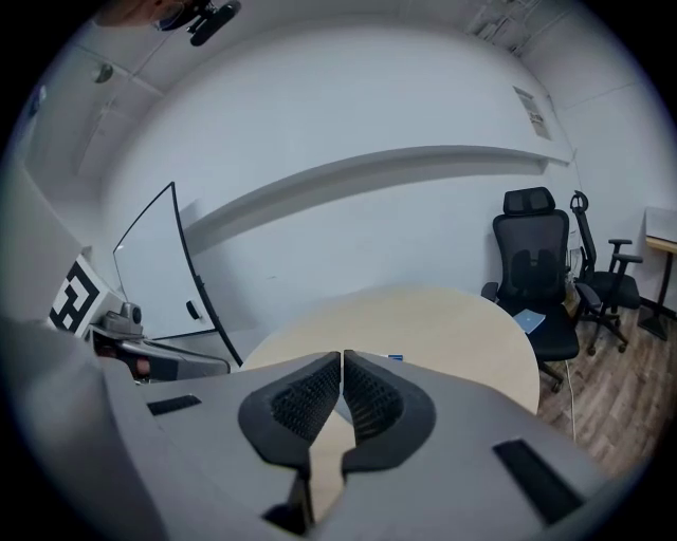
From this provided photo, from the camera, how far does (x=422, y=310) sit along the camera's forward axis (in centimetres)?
64.5

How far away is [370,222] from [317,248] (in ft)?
1.278

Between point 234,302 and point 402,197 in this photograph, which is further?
point 234,302

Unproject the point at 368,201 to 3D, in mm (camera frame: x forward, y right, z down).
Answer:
(988, 186, -447)

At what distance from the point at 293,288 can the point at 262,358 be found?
21.74 inches

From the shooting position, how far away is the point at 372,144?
76.7 cm

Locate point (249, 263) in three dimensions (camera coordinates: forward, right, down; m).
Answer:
(1.065, -0.657, -0.043)

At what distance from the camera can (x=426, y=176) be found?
0.952 meters

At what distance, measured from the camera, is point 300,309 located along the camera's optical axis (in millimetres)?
1128

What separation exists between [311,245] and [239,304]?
2.461ft

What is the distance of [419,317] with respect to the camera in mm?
601

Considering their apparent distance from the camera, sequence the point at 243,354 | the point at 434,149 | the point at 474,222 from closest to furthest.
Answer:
the point at 434,149 < the point at 474,222 < the point at 243,354

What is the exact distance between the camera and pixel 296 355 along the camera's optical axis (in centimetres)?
58.5

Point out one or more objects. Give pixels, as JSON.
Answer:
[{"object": "whiteboard", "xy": [159, 274]}]

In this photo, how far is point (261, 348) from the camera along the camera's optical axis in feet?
2.296

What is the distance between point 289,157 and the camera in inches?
30.68

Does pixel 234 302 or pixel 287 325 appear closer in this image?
pixel 287 325

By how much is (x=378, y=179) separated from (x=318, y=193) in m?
0.404
